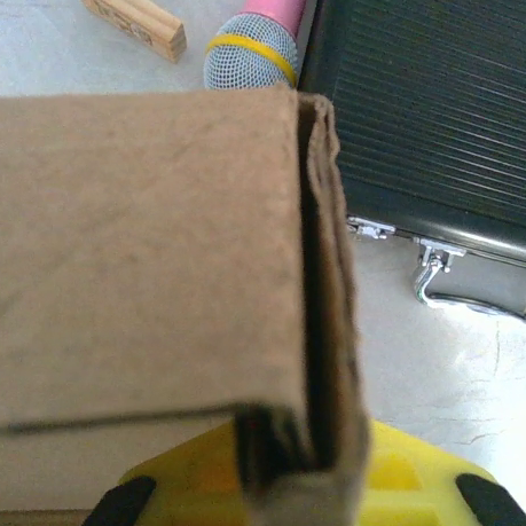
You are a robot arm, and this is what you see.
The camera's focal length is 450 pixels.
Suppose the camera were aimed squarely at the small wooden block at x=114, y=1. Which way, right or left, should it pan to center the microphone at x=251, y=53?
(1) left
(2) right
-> (2)
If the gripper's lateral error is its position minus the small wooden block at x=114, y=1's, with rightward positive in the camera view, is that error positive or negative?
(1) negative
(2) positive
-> (2)
